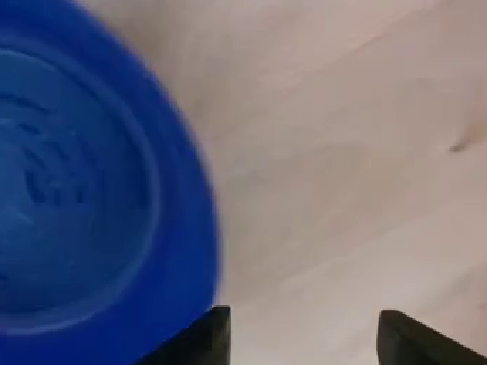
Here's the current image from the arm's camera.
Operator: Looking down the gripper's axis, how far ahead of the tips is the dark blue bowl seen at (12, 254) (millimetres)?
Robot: I'd say 38 millimetres.
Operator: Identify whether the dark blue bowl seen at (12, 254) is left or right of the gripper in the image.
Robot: Pretty sure it's left.
